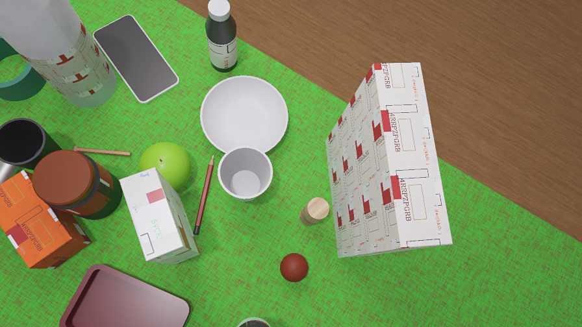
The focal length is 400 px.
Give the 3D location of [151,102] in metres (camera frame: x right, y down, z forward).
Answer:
(-0.231, -0.100, 0.668)

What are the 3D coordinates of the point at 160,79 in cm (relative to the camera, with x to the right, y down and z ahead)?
(-21.8, -14.0, 67.2)

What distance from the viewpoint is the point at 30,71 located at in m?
0.613

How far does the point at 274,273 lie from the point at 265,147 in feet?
0.647

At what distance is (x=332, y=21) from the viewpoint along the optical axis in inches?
64.82

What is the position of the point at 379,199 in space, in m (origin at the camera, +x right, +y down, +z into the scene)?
(0.095, 0.039, 0.435)

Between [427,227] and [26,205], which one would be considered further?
[26,205]

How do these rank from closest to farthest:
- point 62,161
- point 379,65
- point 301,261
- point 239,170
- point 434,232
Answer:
point 434,232, point 379,65, point 62,161, point 301,261, point 239,170

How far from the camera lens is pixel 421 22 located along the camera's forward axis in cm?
169.4

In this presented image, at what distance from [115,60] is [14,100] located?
0.546 feet

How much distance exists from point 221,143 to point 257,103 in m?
0.097

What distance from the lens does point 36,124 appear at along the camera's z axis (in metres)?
0.550

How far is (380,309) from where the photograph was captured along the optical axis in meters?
0.623

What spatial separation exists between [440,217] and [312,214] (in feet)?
0.672

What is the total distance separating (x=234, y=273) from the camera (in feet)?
2.010

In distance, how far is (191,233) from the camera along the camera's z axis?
23.57 inches

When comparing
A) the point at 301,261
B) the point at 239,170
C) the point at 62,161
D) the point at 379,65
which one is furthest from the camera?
the point at 239,170

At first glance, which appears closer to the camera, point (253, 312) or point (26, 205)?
point (26, 205)

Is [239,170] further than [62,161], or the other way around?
[239,170]

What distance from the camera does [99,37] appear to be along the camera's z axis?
679mm

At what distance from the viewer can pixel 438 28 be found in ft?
5.565

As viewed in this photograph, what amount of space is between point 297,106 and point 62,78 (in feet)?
1.168

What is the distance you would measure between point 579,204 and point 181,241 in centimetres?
166.4
